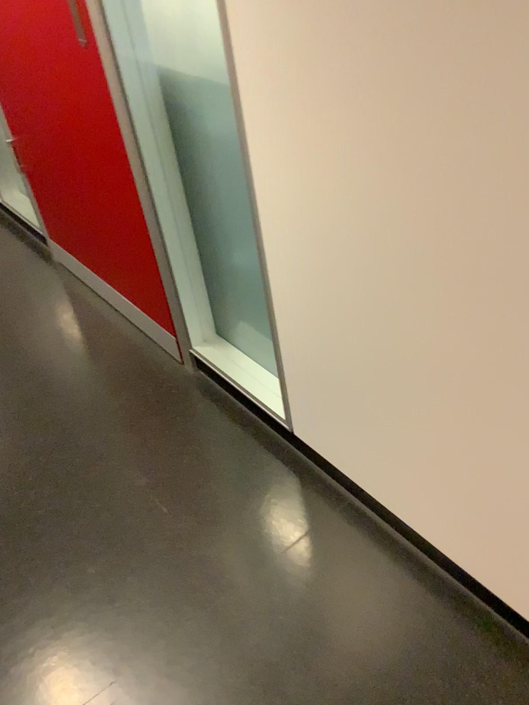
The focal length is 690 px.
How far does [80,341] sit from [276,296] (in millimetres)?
1036

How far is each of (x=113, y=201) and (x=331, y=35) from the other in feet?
3.75

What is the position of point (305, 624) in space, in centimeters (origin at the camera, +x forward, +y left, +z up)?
(138, -8, -53)

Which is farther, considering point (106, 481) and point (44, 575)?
point (106, 481)

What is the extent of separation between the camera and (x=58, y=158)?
7.17 ft

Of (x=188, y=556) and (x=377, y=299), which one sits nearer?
(x=377, y=299)

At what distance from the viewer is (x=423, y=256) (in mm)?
980

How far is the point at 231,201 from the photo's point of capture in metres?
1.60

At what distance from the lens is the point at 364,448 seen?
1.42 m

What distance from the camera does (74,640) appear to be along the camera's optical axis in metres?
1.41

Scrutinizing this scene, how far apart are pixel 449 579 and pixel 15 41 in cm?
185

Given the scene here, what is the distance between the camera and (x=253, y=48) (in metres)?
1.05

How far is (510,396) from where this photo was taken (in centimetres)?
98

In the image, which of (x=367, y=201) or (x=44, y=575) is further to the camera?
(x=44, y=575)

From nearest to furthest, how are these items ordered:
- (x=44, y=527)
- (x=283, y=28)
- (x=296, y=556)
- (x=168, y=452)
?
(x=283, y=28) → (x=296, y=556) → (x=44, y=527) → (x=168, y=452)

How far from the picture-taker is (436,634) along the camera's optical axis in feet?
4.33

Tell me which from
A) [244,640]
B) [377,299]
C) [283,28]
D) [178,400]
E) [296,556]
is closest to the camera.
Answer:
[283,28]

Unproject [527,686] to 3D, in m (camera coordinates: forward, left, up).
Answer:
(1.23, -0.46, -0.58)

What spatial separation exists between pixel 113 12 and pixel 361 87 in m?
0.78

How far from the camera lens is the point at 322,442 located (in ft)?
5.16

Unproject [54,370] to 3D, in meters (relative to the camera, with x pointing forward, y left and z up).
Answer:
(2.15, 0.65, -0.06)

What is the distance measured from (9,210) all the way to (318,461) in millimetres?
2172

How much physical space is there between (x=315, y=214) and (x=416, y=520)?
2.16 feet
